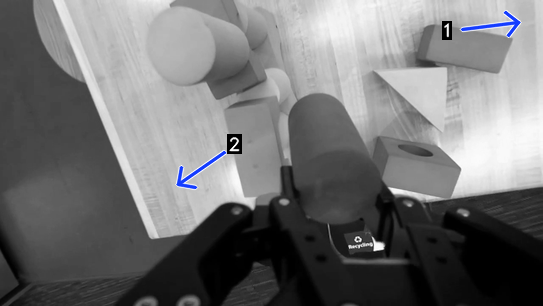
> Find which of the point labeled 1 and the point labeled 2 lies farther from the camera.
point labeled 2
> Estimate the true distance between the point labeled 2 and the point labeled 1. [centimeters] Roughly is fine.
48
